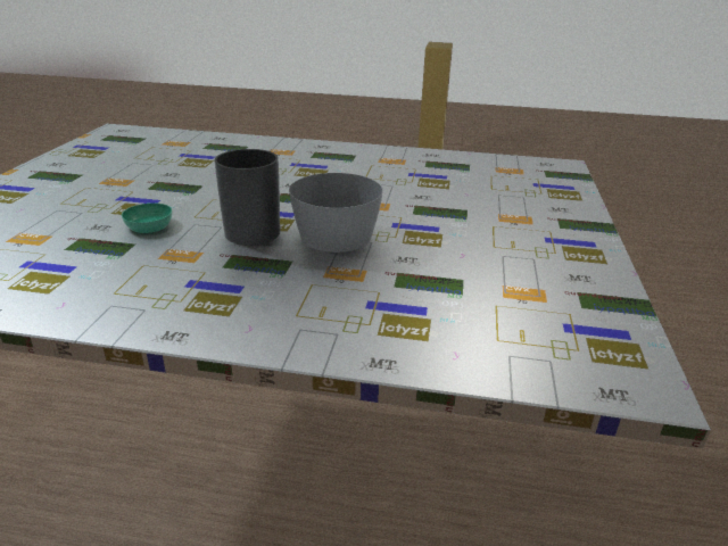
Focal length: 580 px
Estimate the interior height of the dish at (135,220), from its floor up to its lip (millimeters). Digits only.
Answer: 20
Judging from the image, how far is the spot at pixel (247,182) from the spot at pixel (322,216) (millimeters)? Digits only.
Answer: 121
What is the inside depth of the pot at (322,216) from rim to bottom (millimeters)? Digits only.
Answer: 78
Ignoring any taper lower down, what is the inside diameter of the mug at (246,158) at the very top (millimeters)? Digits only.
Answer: 88
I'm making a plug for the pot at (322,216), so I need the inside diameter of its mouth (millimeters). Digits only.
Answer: 143
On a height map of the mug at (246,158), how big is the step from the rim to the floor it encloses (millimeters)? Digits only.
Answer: 120
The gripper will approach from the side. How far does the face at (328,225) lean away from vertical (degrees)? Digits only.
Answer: 11
